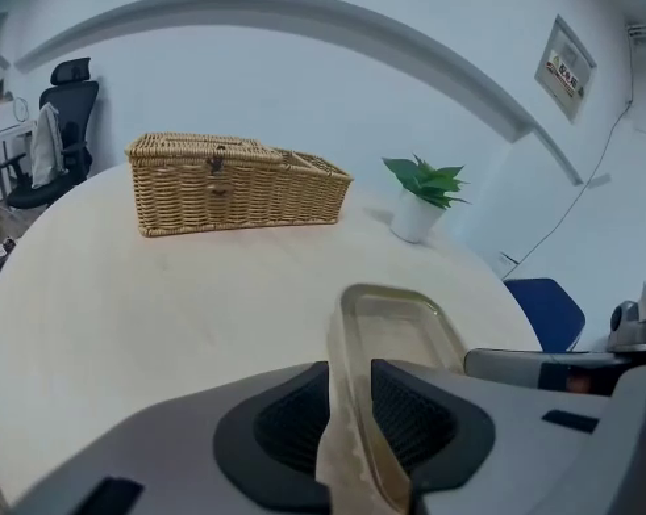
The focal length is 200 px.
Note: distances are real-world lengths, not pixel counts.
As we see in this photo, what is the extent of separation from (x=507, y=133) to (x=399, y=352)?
145.8cm

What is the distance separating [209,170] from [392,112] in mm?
1036

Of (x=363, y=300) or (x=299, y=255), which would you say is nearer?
(x=363, y=300)

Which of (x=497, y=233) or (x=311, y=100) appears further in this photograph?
(x=497, y=233)

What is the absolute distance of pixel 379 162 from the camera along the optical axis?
39.49 inches

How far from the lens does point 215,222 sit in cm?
23.3

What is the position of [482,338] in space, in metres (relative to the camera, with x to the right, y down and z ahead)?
(0.223, 0.114, 0.216)

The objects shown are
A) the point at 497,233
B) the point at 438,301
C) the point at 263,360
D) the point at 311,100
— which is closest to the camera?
the point at 263,360

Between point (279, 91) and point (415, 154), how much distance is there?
2.560ft

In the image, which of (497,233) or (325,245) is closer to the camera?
(325,245)

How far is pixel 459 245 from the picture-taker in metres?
0.529

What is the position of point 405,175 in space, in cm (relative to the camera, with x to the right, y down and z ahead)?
(15.6, -16.0, 34.7)

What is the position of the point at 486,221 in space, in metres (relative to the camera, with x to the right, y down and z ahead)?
(1.059, -0.252, 1.045)

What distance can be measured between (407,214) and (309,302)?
28.3 centimetres

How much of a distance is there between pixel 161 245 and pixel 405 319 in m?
0.261

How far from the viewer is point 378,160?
1.002m

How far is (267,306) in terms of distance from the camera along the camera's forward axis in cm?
17.6

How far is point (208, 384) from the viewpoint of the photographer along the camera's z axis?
11.0cm

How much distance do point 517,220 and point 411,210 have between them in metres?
1.286

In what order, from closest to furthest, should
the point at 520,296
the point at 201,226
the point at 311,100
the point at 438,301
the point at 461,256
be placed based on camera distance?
the point at 201,226 → the point at 438,301 → the point at 461,256 → the point at 520,296 → the point at 311,100

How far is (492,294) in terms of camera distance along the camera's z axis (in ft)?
1.093

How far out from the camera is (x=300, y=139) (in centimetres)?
97.3

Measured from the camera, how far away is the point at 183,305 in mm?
150
